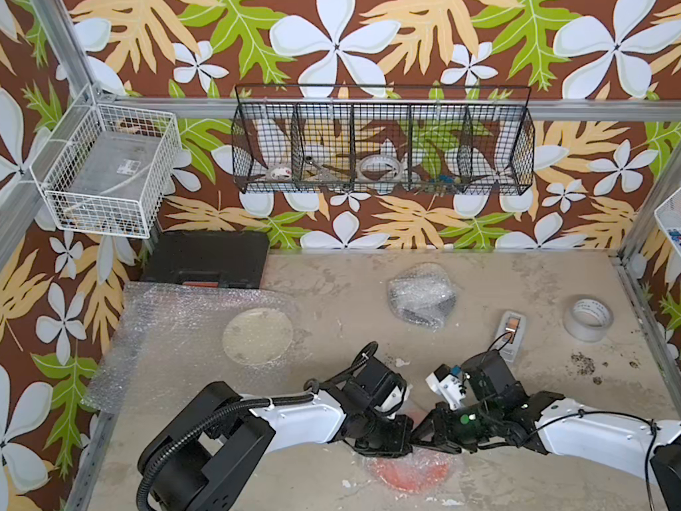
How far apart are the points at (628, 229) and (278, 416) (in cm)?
105.5
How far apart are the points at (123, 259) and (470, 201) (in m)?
0.81
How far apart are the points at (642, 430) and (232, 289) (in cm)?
84.0
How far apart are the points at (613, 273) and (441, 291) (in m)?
0.47
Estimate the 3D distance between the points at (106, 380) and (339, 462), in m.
0.50
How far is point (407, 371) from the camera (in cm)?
101.2
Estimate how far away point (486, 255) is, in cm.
125.0
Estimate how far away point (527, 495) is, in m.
0.86
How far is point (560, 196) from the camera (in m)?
1.14
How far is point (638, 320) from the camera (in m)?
1.13
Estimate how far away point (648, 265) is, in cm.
119.9
